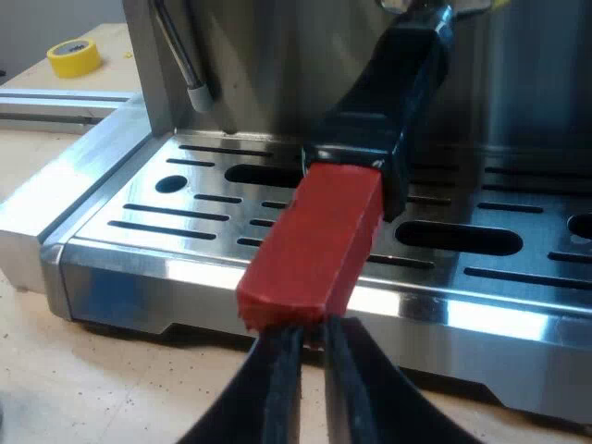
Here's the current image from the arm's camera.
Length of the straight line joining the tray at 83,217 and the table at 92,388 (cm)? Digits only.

9.2

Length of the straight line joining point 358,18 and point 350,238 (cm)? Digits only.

19.3

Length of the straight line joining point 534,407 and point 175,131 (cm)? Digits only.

26.8

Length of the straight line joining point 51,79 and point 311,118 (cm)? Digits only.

43.6

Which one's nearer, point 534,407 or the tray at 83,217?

point 534,407

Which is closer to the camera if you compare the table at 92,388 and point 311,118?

table at 92,388

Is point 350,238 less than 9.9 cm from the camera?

No

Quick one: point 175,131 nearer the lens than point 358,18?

No

